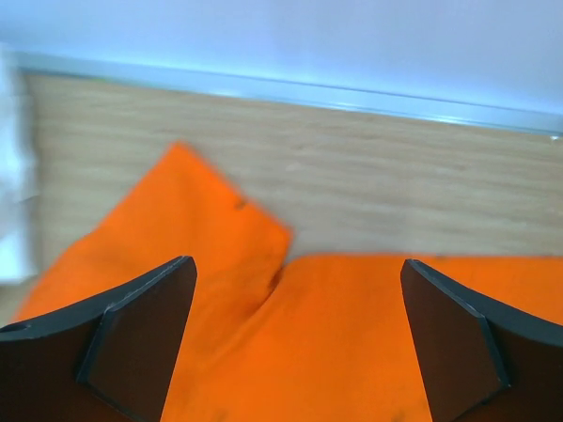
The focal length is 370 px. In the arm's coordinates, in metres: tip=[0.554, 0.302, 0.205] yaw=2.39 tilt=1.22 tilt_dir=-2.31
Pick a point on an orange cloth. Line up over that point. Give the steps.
Orange cloth: pixel (297, 357)
Where the gripper would land: (306, 317)
Gap right in the image ≈ -0.007 m
Gap up in the image ≈ -0.034 m
Image right, in the arm's axes = (cos(yaw), sin(yaw)) = (cos(2.39), sin(2.39)) = (-0.731, 0.683)
Image up, in the arm's axes = (-sin(yaw), cos(yaw)) = (-0.683, -0.731)
Move = gap right × image right + gap up × image up = -0.007 × (-0.731, 0.683) + (-0.034) × (-0.683, -0.731) = (0.028, 0.020) m
Goal = tip + move = (0.554, 0.302) + (0.028, 0.020) = (0.582, 0.322) m
Distance to move = √(0.028² + 0.020²) = 0.034 m
Lined up before the move (within 0.02 m)? 0.034 ≥ 0.02, so no
